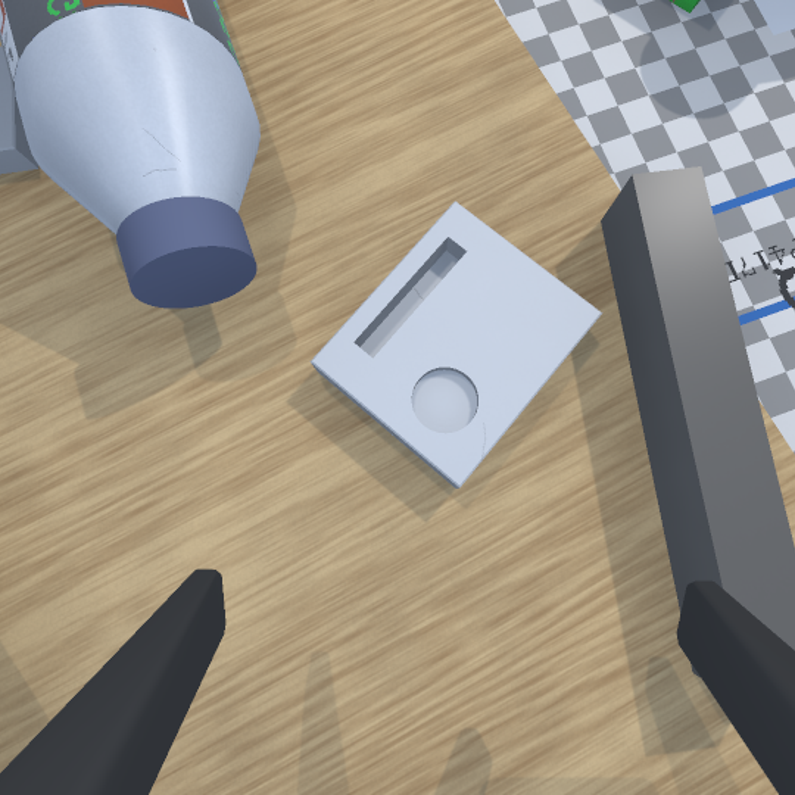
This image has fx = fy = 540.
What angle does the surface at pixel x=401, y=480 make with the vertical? about 90 deg
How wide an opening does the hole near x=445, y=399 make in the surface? about 0.7 in
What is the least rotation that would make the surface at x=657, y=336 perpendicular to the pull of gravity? about 90 deg
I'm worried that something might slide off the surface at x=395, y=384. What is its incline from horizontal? about 0 deg
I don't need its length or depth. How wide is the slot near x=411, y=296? about 0.3 in
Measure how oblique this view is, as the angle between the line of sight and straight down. about 11 deg
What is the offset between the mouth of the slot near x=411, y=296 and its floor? about 0.3 in
